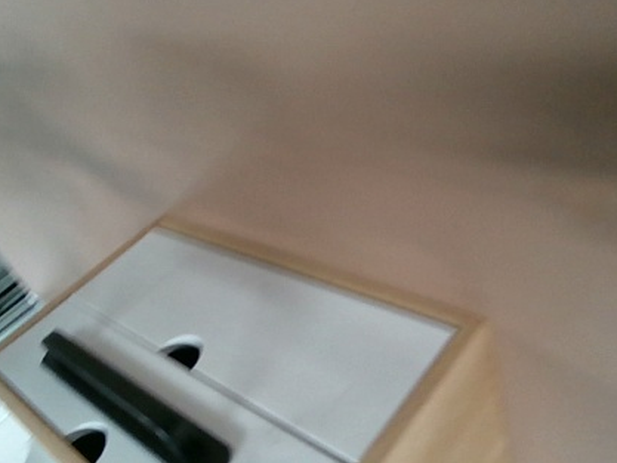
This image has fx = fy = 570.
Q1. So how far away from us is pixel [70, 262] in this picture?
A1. 935 millimeters.

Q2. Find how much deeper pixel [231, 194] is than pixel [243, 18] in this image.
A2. Pixel [231, 194] is farther by 128 millimeters.

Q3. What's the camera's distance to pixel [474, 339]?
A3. That's 316 millimeters.

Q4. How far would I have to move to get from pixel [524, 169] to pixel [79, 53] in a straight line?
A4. Estimated: 348 millimeters.

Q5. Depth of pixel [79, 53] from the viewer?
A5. Roughly 443 millimeters from the viewpoint.

